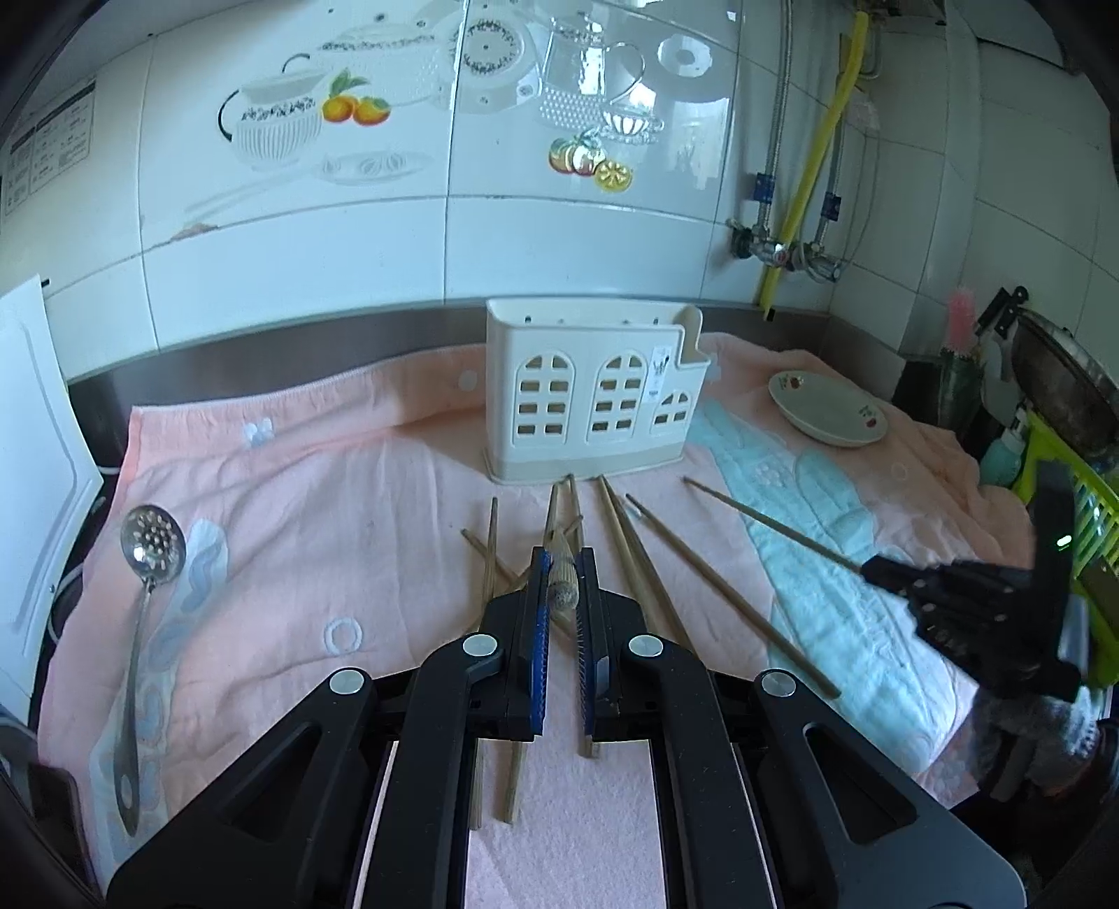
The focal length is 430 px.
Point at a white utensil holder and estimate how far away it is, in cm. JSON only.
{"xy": [592, 386], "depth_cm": 33.0}
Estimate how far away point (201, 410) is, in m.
0.32
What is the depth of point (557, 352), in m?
0.30
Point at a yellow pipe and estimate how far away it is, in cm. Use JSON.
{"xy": [790, 225], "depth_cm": 48.9}
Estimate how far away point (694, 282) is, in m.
0.52
